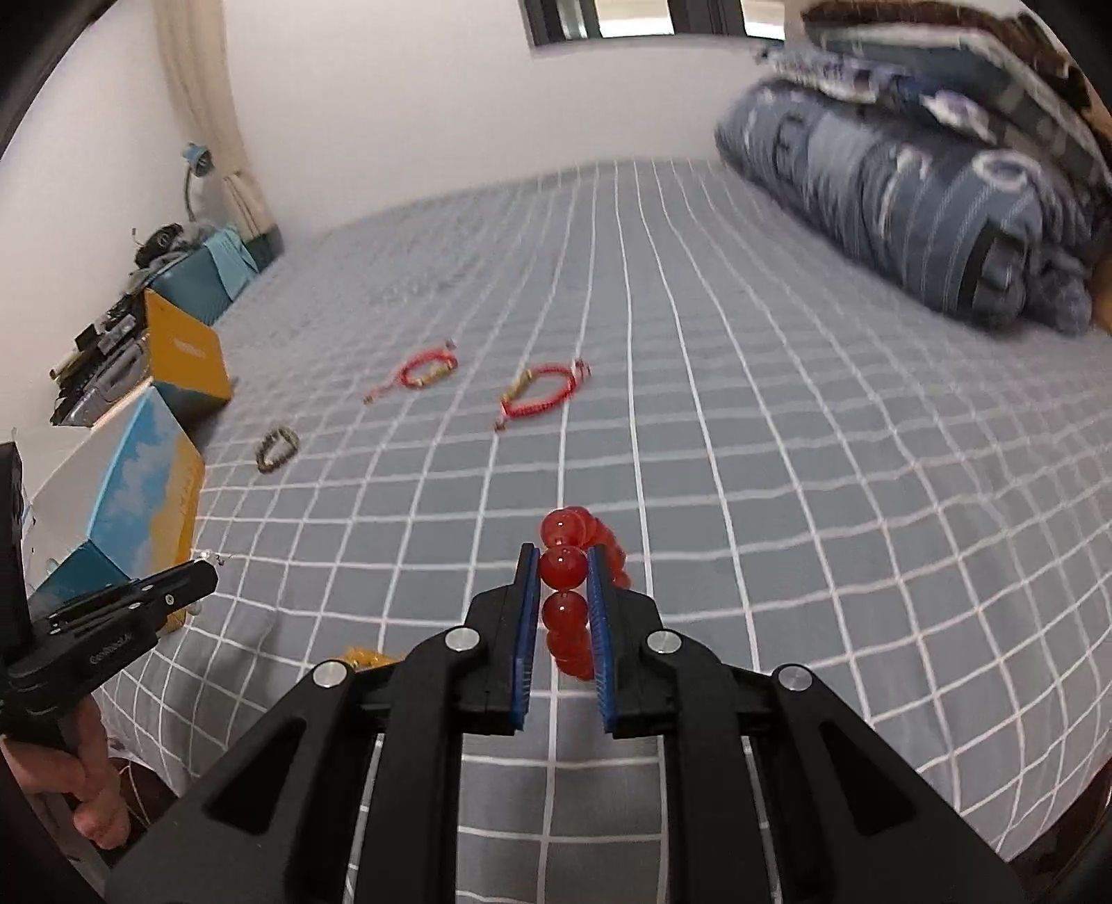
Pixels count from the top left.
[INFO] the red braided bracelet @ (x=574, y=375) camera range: 354 mm
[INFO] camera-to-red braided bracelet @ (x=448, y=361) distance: 426 mm
